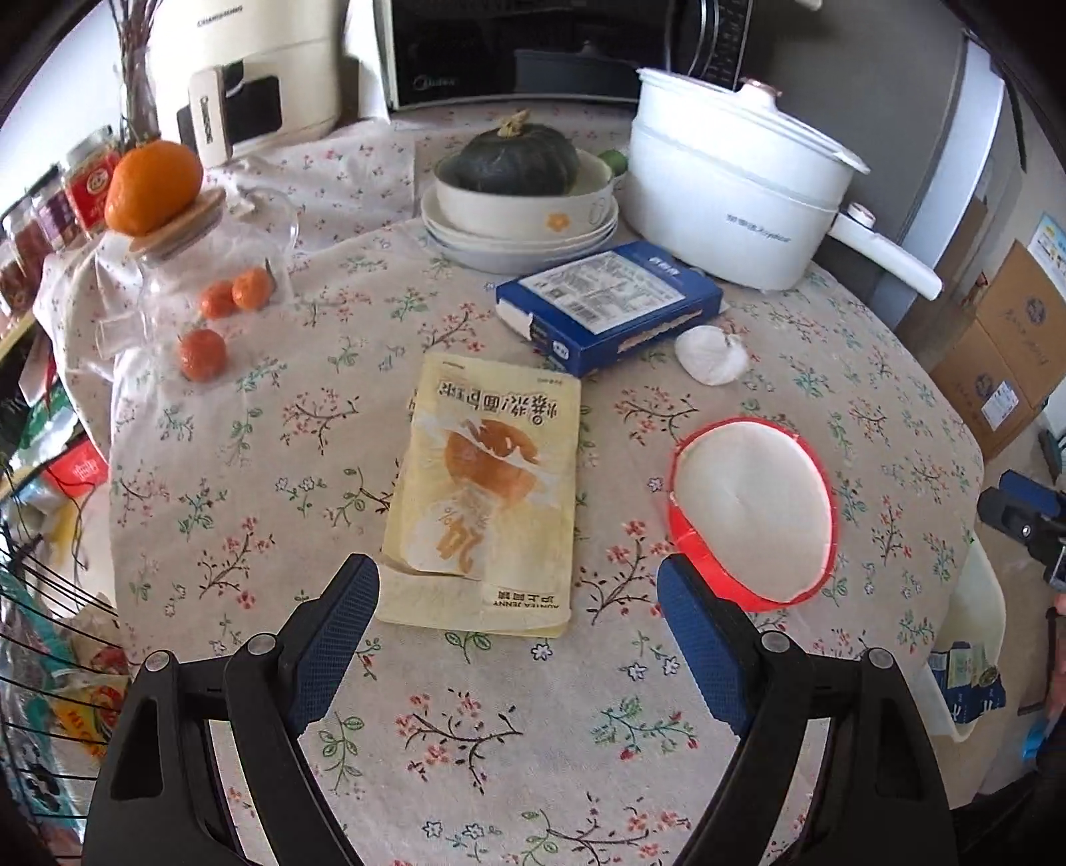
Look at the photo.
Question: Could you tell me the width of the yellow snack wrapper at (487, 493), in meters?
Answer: 0.092

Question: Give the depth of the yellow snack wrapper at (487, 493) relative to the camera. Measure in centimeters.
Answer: 20.1

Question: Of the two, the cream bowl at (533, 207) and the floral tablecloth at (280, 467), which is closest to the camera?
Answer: floral tablecloth

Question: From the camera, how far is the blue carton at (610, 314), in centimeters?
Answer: 24.2

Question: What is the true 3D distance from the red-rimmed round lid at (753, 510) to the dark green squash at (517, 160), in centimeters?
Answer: 28.6

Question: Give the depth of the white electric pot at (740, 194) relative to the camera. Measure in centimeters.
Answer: 24.4

